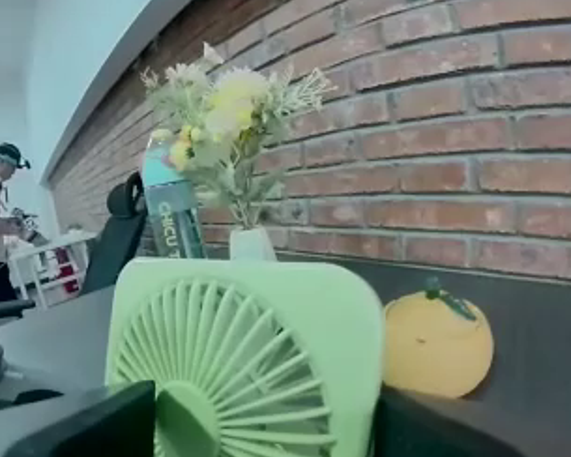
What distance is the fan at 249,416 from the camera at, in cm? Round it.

Approximately 8 centimetres.

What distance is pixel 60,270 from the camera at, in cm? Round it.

Approximately 153 centimetres.

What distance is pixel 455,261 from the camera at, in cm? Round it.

Approximately 42 centimetres.

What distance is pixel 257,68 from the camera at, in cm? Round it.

Approximately 58 centimetres.

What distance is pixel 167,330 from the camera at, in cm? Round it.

Approximately 9 centimetres.

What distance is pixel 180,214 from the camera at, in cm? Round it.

Approximately 40 centimetres.

